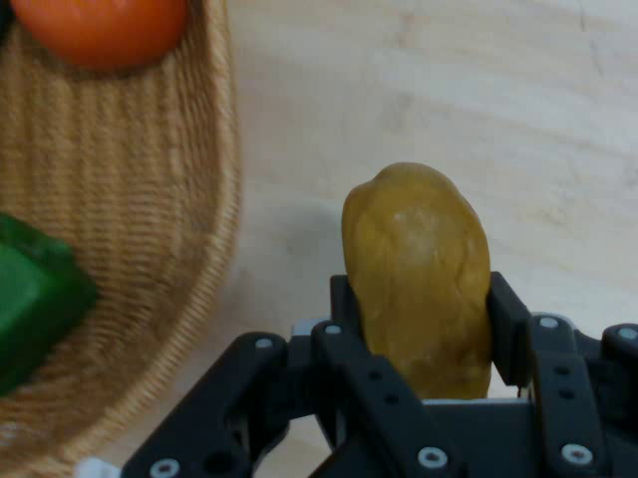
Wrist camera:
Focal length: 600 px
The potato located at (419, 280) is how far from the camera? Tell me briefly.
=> 17.3 cm.
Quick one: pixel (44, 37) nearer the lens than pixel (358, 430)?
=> Nope
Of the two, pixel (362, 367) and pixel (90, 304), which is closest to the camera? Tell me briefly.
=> It looks like pixel (362, 367) is nearer.
